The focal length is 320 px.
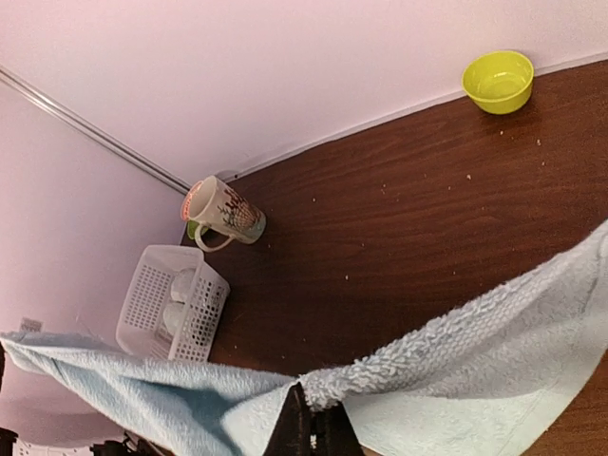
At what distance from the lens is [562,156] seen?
1.033 feet

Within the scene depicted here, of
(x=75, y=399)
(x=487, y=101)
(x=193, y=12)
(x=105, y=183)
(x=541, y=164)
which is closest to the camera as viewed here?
(x=541, y=164)

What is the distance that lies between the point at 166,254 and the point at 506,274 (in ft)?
2.213

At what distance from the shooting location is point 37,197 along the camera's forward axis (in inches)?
24.36

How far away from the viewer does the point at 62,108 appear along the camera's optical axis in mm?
675

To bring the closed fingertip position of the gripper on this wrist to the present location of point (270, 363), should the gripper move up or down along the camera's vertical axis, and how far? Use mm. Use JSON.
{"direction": "down", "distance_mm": 164}

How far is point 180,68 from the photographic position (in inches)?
21.69

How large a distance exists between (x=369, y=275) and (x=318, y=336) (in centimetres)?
11.4

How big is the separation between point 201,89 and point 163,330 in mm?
580

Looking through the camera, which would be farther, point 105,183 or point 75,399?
point 105,183

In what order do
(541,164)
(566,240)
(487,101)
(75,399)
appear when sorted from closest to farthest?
1. (566,240)
2. (541,164)
3. (487,101)
4. (75,399)

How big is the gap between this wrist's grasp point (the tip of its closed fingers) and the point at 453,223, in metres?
0.354

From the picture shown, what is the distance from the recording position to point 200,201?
61.9cm

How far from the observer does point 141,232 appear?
85.1 centimetres

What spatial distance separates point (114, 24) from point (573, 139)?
77.7 cm

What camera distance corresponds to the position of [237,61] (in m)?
0.521

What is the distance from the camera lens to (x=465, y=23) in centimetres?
36.9

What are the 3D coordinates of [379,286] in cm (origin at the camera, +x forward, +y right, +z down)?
(42.2, 9.5, 8.1)

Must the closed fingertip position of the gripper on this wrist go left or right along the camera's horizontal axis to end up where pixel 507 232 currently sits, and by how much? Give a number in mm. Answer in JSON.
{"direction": "right", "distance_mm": 236}

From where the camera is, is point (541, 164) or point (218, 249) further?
point (218, 249)

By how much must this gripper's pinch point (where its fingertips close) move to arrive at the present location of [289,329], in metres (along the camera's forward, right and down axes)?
(0.397, -0.032, 0.107)

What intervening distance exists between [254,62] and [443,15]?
0.328m

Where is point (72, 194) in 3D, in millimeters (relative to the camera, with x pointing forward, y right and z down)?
(699, -631, -85)

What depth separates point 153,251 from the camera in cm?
74.4

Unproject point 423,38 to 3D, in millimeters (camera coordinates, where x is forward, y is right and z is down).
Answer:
(413, 175, -286)

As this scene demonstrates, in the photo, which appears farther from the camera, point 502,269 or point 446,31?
point 446,31

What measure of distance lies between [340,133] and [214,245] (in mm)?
392
